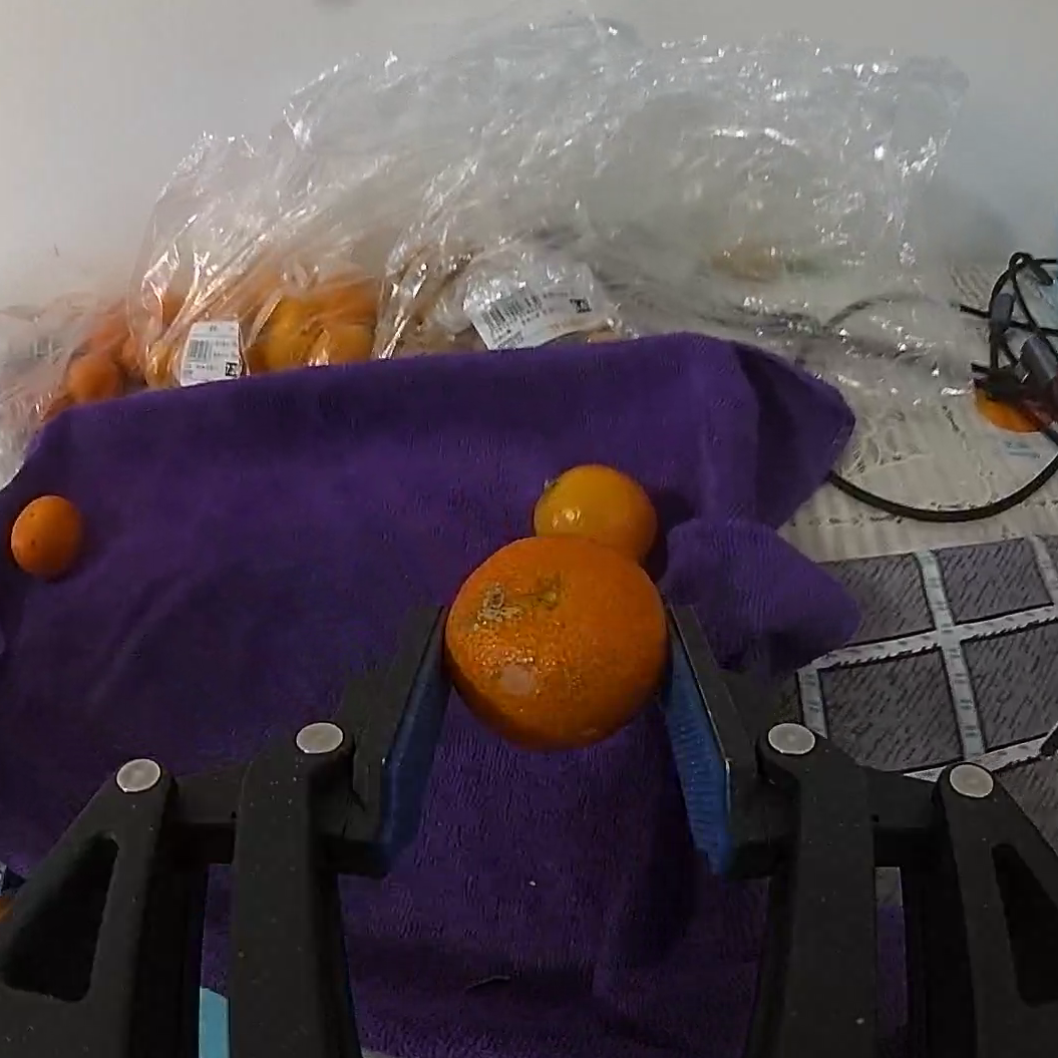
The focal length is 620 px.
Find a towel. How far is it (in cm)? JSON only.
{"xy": [302, 504], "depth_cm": 22.3}
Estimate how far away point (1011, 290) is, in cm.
27.4
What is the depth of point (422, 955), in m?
0.107
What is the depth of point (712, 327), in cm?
24.5
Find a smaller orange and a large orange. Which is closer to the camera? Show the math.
Smaller orange: at (595, 506), depth ~ 16.3 cm
Large orange: at (555, 640), depth ~ 9.8 cm
Compare the depths: 9.8 < 16.3
Answer: large orange
